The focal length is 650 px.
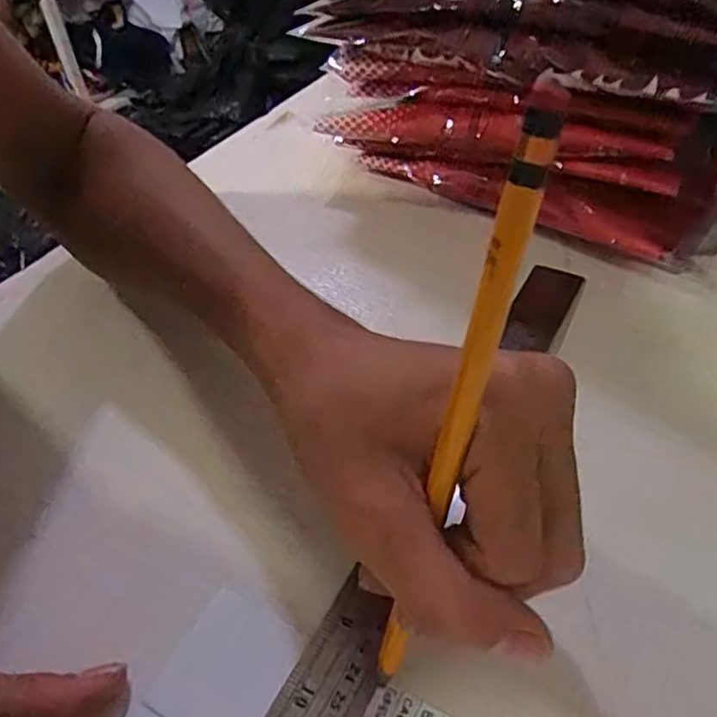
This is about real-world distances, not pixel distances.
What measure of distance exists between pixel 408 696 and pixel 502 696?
1.21 inches

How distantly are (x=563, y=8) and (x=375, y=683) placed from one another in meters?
0.32

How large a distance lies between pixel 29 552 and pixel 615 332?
0.29m

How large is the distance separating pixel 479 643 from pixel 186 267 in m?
0.18

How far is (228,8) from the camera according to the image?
6.427 feet

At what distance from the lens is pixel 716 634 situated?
8.75 inches

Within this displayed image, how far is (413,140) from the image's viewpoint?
408 mm

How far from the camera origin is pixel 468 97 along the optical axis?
0.38 meters

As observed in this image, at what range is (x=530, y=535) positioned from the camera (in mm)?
162

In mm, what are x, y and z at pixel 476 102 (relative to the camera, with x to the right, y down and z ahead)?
(68, -149, 376)

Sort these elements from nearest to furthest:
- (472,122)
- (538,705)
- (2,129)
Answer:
(538,705), (2,129), (472,122)

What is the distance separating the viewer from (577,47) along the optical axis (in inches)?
12.74

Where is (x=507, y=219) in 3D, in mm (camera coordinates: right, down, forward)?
(29, -27, 126)

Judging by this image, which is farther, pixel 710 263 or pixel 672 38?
pixel 710 263

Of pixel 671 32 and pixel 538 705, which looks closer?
pixel 538 705

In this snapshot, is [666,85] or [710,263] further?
[710,263]

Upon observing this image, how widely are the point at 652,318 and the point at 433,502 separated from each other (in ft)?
0.73

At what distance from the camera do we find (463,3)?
1.134ft

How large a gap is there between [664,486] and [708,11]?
0.21 meters

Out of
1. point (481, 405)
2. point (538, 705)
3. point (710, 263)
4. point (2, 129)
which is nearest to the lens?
point (481, 405)

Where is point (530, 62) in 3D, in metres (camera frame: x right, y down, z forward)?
(0.089, -0.154, 0.336)

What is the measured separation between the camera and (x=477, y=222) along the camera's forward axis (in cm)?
40.0

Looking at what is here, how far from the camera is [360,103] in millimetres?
414
